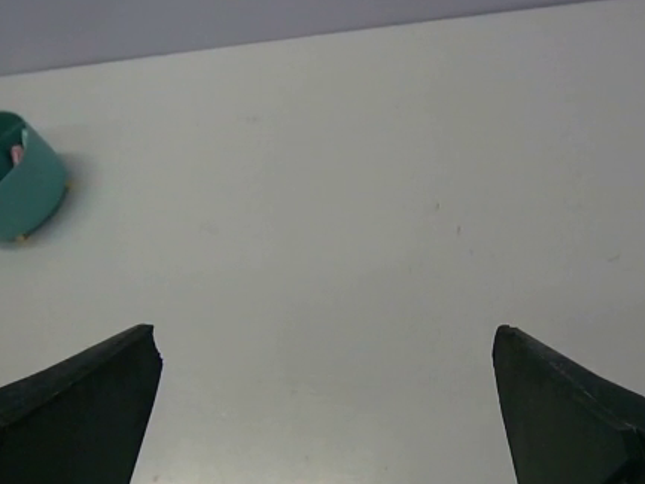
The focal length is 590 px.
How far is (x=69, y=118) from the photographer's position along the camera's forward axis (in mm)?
852

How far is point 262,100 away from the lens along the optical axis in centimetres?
76.8

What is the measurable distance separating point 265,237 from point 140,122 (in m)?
0.29

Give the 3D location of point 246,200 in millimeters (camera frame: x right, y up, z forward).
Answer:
(-87, 48, 686)

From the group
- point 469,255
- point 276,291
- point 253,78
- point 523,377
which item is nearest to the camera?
point 523,377

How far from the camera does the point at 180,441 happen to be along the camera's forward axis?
1.814 ft

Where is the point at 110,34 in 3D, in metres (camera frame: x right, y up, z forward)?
(-0.304, 0.298, 0.863)

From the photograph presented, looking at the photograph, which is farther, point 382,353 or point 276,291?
point 276,291

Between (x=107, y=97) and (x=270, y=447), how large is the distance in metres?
0.57

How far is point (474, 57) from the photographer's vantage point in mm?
712

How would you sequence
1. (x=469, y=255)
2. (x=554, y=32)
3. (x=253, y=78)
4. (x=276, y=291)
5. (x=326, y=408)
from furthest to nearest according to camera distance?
(x=253, y=78) > (x=554, y=32) > (x=276, y=291) > (x=469, y=255) > (x=326, y=408)

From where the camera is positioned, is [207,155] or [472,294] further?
[207,155]

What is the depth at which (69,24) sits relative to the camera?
0.86 meters

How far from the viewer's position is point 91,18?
84.3 centimetres

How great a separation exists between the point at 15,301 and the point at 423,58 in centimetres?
57.4

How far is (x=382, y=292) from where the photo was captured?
0.58 meters

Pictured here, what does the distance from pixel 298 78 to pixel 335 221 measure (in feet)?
0.78

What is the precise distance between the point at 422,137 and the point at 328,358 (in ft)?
0.91

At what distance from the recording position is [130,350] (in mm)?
131

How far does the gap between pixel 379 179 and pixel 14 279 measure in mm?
456

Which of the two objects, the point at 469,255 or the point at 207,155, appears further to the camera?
the point at 207,155

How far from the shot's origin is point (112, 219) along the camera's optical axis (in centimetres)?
72.6

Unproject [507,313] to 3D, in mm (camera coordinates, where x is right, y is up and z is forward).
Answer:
(171, -66, 532)
